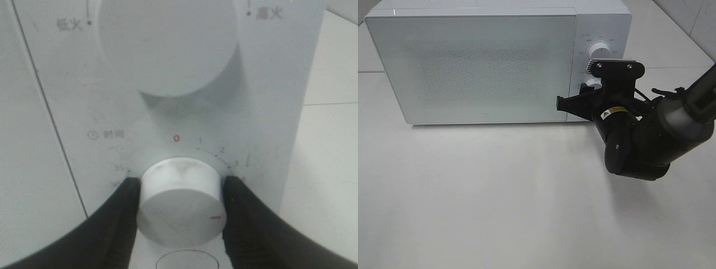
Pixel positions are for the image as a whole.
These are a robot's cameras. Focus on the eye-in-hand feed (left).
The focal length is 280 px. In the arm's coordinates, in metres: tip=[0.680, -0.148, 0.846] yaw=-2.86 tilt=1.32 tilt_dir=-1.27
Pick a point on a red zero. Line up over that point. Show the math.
Red zero: pixel (176, 138)
Spot straight below the gripper: (179, 196)
Gap right in the picture ≈ 0.000 m
Gap up in the picture ≈ 0.007 m
Picture right, in the arm's axes = (cos(yaw), sin(yaw)) = (cos(-2.86), sin(-2.86)) = (-0.961, -0.278)
Picture up, in the arm's axes = (-sin(yaw), cos(yaw)) = (0.278, -0.961)
Move = gap right × picture right + gap up × picture up = 0.000 × (-0.961, -0.278) + 0.007 × (0.278, -0.961) = (0.002, -0.007) m
Target = tip + move = (0.680, -0.148) + (0.002, -0.007) = (0.682, -0.155) m
Distance to move = √(0.002² + (-0.007)²) = 0.007 m
Already lined up (within 0.02 m)? 0.007 < 0.02, so yes
